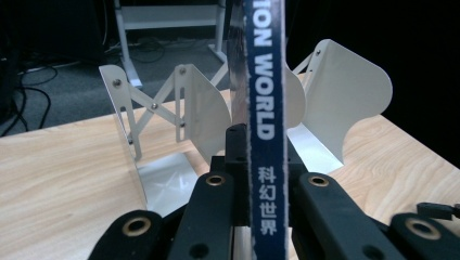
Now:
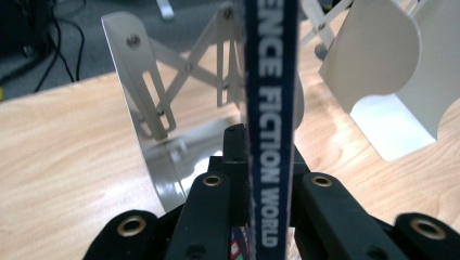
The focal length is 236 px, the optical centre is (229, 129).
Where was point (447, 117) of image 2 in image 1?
[350, 149]
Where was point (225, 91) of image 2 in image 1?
[182, 129]
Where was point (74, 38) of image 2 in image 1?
[39, 104]
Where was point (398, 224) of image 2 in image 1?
on the gripper
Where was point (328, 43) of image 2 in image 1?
hidden
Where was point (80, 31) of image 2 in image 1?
[47, 98]
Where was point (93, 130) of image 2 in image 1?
[66, 163]
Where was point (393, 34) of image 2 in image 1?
[290, 86]
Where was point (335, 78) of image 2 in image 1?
hidden
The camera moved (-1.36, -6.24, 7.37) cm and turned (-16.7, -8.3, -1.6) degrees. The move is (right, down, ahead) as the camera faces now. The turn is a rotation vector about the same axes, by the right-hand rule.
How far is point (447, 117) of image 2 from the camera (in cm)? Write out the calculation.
Same point in image 1: (350, 149)
Lens distortion: small
Without the rotation = (350, 149) rotated by (16.7, 8.3, 1.6) degrees = (400, 82)
Parallax in x = 400 − 447 = -47 px
Pixels from centre = 400 − 229 = 171 px
Depth = (focal length × move right − pixels from centre × move ahead) ÷ parallax = (236 × (-1.36) − 171 × 7.37) ÷ (-47) = (-320.96 − 1260.27) ÷ (-47) = -1581.23 ÷ (-47) = 33.6 cm
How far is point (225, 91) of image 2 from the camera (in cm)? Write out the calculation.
Same point in image 1: (182, 129)
Lens distortion: small
Without the rotation = (182, 129) rotated by (16.7, 8.3, 1.6) degrees = (217, 58)
Parallax in y = 58 − 91 = -33 px
Pixels from centre = 58 − 129 = -71 px
Depth = (focal length × move down − pixels from centre × move ahead) ÷ parallax = (236 × (-6.24) − (-71) × 7.37) ÷ (-33) = (-1472.64 − (-523.27)) ÷ (-33) = -949.37 ÷ (-33) = 28.8 cm
